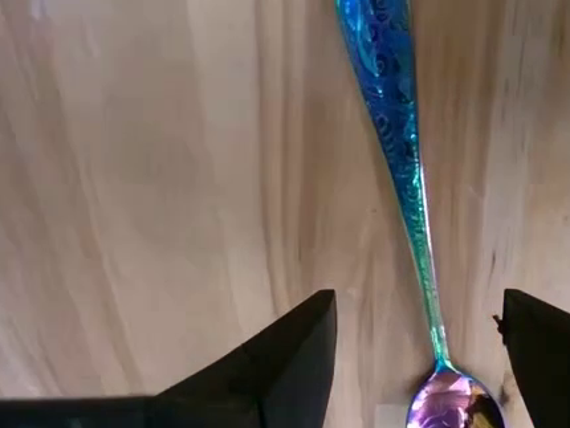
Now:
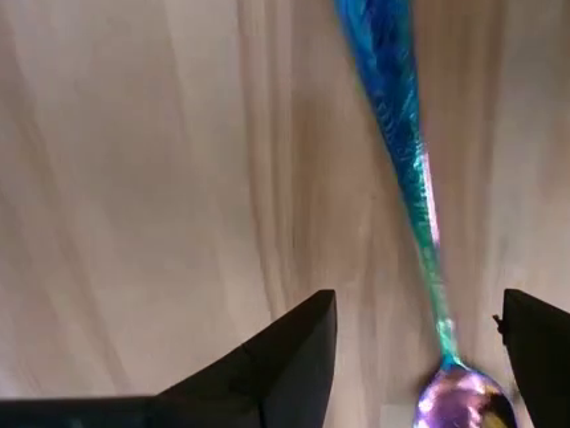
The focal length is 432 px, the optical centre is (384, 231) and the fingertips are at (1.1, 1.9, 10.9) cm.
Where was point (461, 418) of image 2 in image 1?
[452, 419]
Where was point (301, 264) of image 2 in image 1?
[305, 265]
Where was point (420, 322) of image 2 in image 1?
[414, 326]
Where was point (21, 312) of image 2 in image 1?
[44, 308]
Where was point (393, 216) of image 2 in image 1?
[391, 228]
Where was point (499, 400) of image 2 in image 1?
[487, 402]
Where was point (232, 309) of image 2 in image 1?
[238, 308]
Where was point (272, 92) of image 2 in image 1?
[285, 93]
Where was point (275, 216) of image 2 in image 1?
[282, 220]
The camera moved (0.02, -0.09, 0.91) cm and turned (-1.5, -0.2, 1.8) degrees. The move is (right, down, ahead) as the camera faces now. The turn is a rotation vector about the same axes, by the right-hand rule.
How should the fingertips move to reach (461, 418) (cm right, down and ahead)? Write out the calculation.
Same point in image 1: (452, 419)
Lens distortion: small
With the camera's turn undone = (452, 419) rotated by (1.5, 0.2, -1.8) degrees = (458, 404)
Disparity in y = 404 - 418 = -14 px
Pixels from centre = 404 - 231 = 173 px
Depth = (focal length * move down - pixels from centre * move ahead) / disparity = (432 * (-0.09) - 173 * 0.91) / (-14) = (-38.88 - 157.43) / (-14) = -196.31 / (-14) = 14.0 cm
Right of the camera = (x - centre x) * depth / focal length = (461 - 384) * 14.0 / 432 = 2.5 cm
Down from the camera = (y - centre y) * depth / focal length = (418 - 231) * 14.0 / 432 = 6.1 cm
From the fingertips = (right, down, depth) - fingertips = (2.5, 6.1, 14.0) - (1.1, 1.9, 10.9) = (1.4, 4.2, 3.1) cm
Would closing now pinch that exact spot? no
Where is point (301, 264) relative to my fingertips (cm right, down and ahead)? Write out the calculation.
Same point in image 1: (305, 265)
Lens distortion: small
With the camera's turn undone = (305, 265) rotated by (1.5, 0.2, -1.8) degrees = (308, 256)
Disparity in y = 256 - 264 = -8 px, too small to triangulate
Depth: about 12.0 cm
Right of the camera = (x - centre x) * depth / focal length = (301 - 384) * 12.0 / 432 = -2.3 cm
Down from the camera = (y - centre y) * depth / focal length = (264 - 231) * 12.0 / 432 = 0.9 cm
From the fingertips = (right, down, depth) - fingertips = (-2.3, 0.9, 12.0) - (1.1, 1.9, 10.9) = (-3.4, -1.0, 1.1) cm
Would closing now pinch that exact spot? maybe
